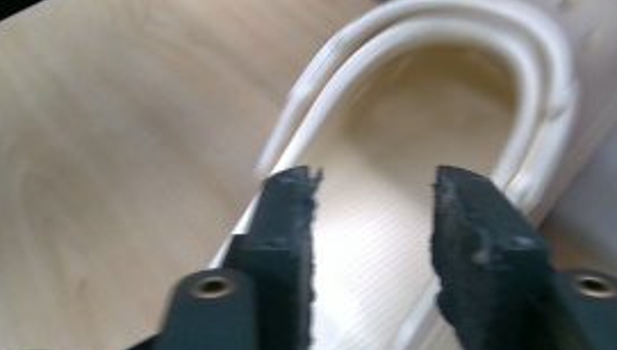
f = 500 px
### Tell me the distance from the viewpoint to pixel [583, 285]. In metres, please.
0.068 m

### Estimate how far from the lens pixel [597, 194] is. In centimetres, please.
21.4 cm

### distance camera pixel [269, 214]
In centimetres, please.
8.7 cm

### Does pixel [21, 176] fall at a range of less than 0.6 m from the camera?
Yep

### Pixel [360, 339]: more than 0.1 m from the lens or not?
Yep

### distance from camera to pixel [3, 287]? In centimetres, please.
24.8 cm

